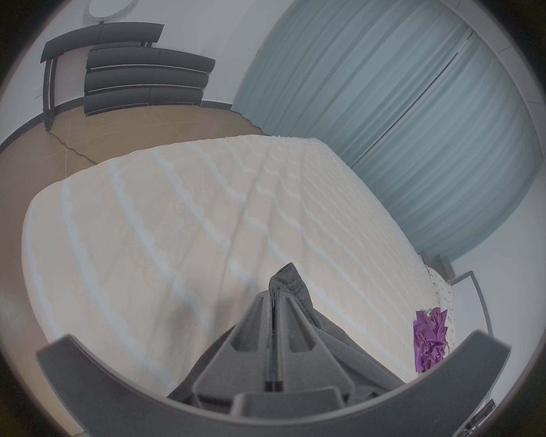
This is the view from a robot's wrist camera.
Compare the depth of the surface at <285, 94> and the surface at <308, 164>. Which is farther?
=> the surface at <285, 94>
Looking at this photo, what's the depth of the surface at <368, 161>?
=> 120.2cm
what is distance between the surface at <285, 94> and the surface at <368, 161>
=> 111.6cm
I'd like the distance from the camera to the surface at <342, 249>.
=> 32.9cm
